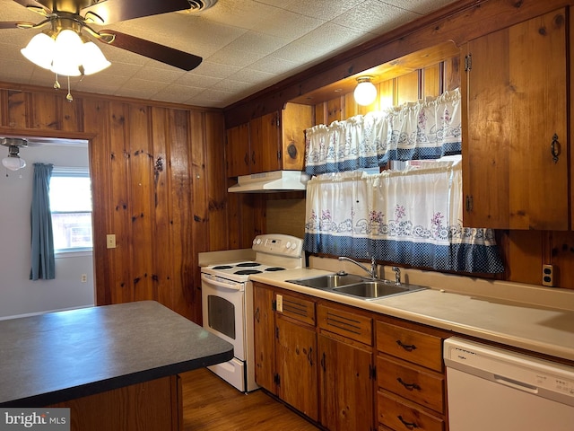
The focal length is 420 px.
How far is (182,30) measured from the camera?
7.33ft

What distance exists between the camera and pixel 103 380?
123cm

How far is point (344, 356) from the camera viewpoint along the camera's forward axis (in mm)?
2326

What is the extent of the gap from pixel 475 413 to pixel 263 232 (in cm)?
277

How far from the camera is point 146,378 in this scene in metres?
1.29

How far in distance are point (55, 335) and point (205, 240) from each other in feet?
7.58

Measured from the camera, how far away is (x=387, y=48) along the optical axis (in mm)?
2412

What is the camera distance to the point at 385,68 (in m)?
2.52

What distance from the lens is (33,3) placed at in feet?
4.74

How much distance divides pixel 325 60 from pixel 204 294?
7.20 ft

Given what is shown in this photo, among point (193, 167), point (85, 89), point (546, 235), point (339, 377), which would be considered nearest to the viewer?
point (546, 235)

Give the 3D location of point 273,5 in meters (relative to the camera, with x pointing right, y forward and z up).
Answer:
(-0.06, 1.99, 0.99)

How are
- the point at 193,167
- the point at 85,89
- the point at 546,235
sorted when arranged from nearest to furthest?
the point at 546,235, the point at 85,89, the point at 193,167

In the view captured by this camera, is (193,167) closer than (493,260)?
No

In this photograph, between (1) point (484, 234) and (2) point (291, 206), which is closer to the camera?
(1) point (484, 234)

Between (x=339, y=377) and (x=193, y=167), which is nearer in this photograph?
(x=339, y=377)

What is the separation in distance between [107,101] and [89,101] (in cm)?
14

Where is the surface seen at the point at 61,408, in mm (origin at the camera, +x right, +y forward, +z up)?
(-743, 1383, -633)

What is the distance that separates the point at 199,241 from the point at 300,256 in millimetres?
1083

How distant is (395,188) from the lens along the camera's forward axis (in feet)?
8.74

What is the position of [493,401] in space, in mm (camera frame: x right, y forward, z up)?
(773, 1570, -696)

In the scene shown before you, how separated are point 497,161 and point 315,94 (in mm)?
1585

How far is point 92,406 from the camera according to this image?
145 cm
